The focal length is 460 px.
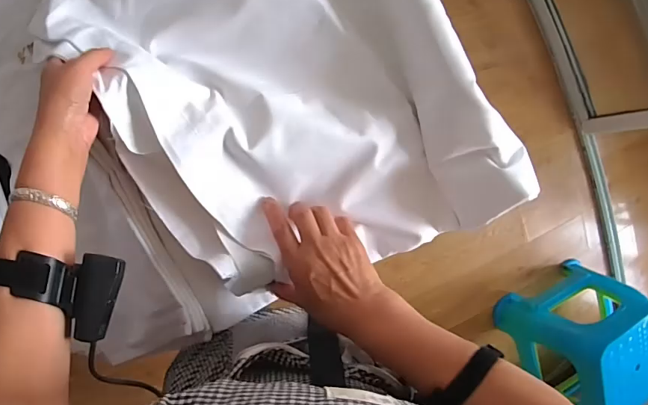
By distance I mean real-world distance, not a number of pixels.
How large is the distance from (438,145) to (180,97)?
282mm

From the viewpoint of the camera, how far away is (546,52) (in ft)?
4.799

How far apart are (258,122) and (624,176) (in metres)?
1.776

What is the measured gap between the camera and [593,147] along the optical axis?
148.1 centimetres

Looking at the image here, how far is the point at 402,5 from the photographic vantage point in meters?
0.454

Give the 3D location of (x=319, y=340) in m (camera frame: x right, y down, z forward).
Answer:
(-0.004, 0.143, 0.462)

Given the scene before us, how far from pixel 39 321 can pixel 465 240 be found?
1307 millimetres

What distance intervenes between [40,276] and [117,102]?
0.176 m

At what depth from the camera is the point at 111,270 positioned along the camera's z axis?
12.65 inches

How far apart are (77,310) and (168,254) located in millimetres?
180

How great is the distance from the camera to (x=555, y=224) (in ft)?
4.921

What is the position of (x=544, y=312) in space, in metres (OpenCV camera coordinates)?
(0.696, 0.336, 1.288)

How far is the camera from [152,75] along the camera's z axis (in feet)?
1.357

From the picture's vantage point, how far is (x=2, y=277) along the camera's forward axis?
28.1 cm

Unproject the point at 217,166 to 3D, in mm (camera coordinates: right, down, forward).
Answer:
(-105, -37, 445)

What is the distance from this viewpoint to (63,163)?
0.332 meters

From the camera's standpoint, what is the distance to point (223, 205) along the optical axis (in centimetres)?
45.6
